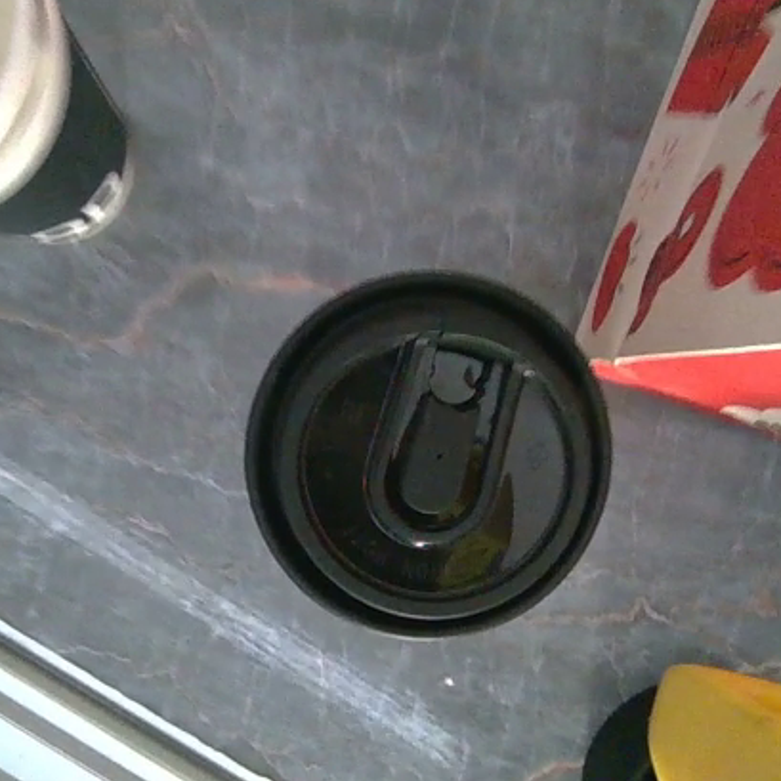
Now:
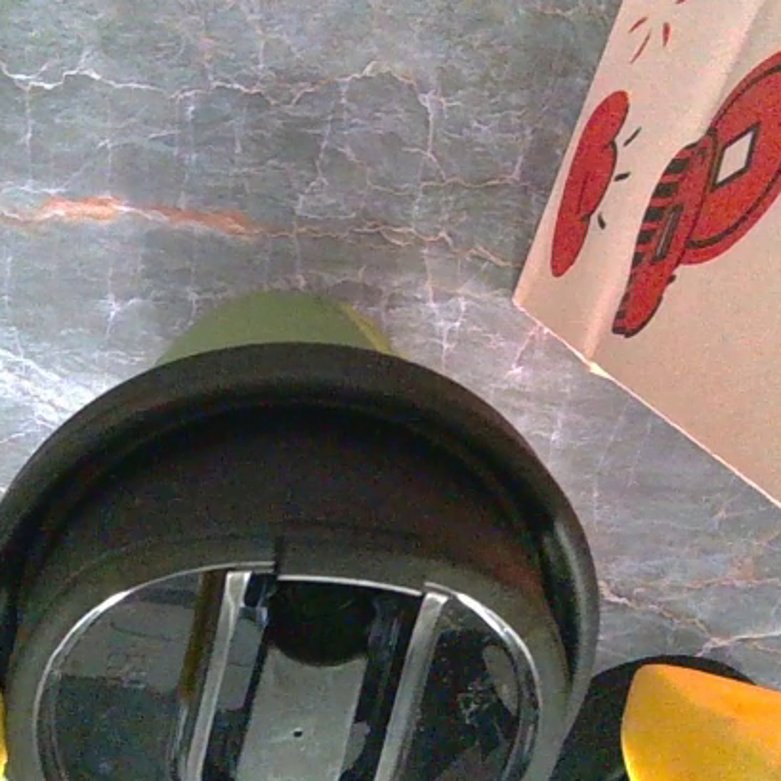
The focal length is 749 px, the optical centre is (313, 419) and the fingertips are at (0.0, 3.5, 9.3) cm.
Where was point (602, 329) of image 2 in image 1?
[622, 339]
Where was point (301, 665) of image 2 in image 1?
[445, 411]
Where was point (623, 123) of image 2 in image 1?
[633, 234]
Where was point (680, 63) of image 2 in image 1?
[663, 197]
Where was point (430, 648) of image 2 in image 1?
[517, 397]
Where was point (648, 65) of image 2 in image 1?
[647, 203]
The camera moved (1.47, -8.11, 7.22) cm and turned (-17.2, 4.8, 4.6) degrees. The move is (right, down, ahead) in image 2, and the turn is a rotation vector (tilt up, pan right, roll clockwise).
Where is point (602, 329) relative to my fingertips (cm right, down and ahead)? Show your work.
Match in image 1: (622, 339)
Lens distortion: small
With the camera's turn undone = (622, 339) rotated by (17.2, -4.8, -4.6) degrees = (556, 79)
Shift in y = 79 − 329 = -250 px
Pixels from centre = 79 − 419 = -340 px
Depth = (focal length × move down − pixels from centre × move ahead) ÷ shift = (749 × (-8.11) − (-340) × 7.22) ÷ (-250) = (-6074.39 − (-2454.8)) ÷ (-250) = -3619.59 ÷ (-250) = 14.5 cm
Right of the camera = (x − centre x) × depth ÷ focal length = (602 − 313) × 14.5 ÷ 749 = 5.6 cm
Down from the camera = (y − centre y) × depth ÷ focal length = (329 − 419) × 14.5 ÷ 749 = -1.7 cm
Offset = (right, down, depth) − fingertips = (5.6, -1.7, 14.5) − (0.0, 3.5, 9.3) = (5.6, -5.2, 5.2) cm
Would the fingertips close on that exact spot? no
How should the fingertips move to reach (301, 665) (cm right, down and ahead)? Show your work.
Match in image 1: (445, 411)
Lens distortion: small
With the camera's turn undone = (445, 411) rotated by (17.2, -4.8, -4.6) degrees = (375, 171)
Shift in y = 171 − 665 = -494 px
Pixels from centre = 171 − 419 = -248 px
Depth = (focal length × move down − pixels from centre × move ahead) ÷ shift = (749 × (-8.11) − (-248) × 7.22) ÷ (-494) = (-6074.39 − (-1790.56)) ÷ (-494) = -4283.83 ÷ (-494) = 8.7 cm
Right of the camera = (x − centre x) × depth ÷ focal length = (301 − 313) × 8.7 ÷ 749 = -0.1 cm
Down from the camera = (y − centre y) × depth ÷ focal length = (665 − 419) × 8.7 ÷ 749 = 2.9 cm
Offset = (right, down, depth) − fingertips = (-0.1, 2.9, 8.7) − (0.0, 3.5, 9.3) = (-0.1, -0.6, -0.6) cm
Would the fingertips close on that exact spot? yes
